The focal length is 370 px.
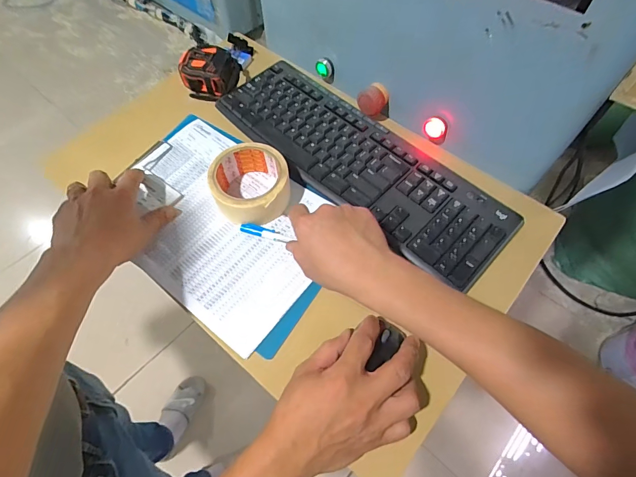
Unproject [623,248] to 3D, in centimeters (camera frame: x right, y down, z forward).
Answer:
(116.8, 3.8, 141.3)

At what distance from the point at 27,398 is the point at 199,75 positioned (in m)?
0.47

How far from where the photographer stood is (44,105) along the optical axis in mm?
2207

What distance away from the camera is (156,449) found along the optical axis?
113.5cm

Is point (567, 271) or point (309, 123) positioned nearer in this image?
point (309, 123)

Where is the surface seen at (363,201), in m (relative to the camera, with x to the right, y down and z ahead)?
(0.057, -0.047, 0.462)

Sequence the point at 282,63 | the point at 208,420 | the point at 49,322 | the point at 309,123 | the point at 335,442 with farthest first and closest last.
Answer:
the point at 208,420, the point at 282,63, the point at 309,123, the point at 335,442, the point at 49,322

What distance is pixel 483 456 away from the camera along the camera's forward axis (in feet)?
4.28

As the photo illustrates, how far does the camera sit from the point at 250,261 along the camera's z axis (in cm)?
44.8

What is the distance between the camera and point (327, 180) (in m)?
0.48

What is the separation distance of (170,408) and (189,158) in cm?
113.6

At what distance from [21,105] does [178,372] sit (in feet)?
6.45

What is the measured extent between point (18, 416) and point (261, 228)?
286mm

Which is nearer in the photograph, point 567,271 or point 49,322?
point 49,322

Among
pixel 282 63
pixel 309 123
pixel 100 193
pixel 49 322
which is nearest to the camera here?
pixel 49 322

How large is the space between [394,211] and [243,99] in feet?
0.94

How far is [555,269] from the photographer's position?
158.5cm

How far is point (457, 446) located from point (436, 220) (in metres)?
1.20

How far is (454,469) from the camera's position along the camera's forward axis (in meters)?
1.29

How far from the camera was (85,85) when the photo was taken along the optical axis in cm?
229.5

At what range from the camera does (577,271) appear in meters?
1.69

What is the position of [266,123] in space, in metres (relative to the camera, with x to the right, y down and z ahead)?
(-0.074, -0.165, 0.530)
